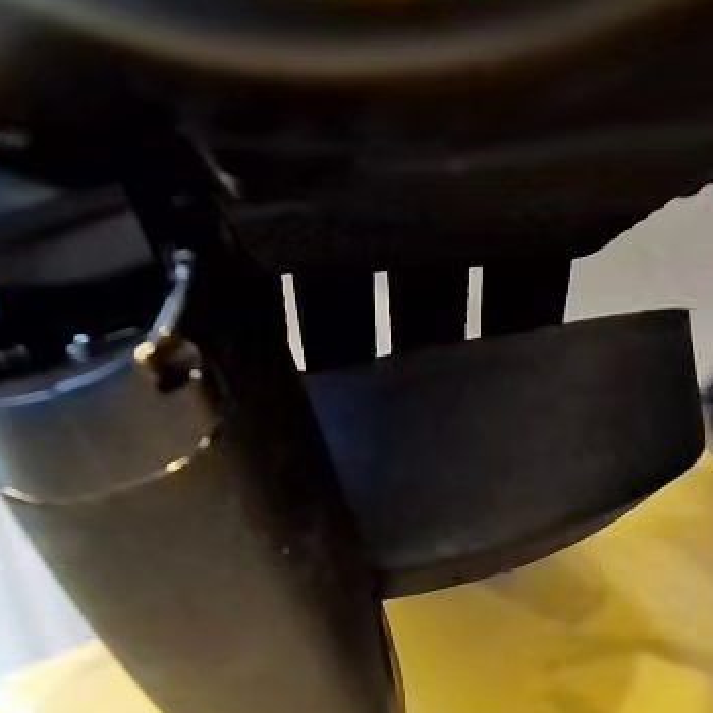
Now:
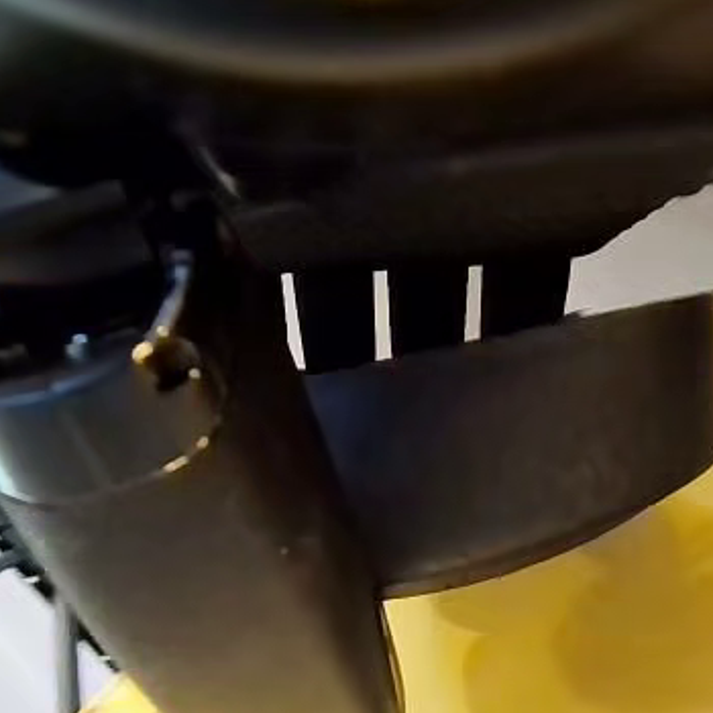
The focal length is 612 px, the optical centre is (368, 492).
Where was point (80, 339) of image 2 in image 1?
on the gripper
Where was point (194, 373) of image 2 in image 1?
on the gripper
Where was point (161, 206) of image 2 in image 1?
on the gripper
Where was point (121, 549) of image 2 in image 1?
on the gripper
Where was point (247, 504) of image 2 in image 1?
on the gripper
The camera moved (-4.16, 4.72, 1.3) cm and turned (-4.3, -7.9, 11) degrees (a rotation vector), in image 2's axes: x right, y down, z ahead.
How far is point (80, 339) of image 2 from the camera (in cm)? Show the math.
Same point in image 1: it moves with the camera, so can't triangulate
Depth ≈ 5.6 cm
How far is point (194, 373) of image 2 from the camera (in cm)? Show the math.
Same point in image 1: it moves with the camera, so can't triangulate
Depth ≈ 5.5 cm
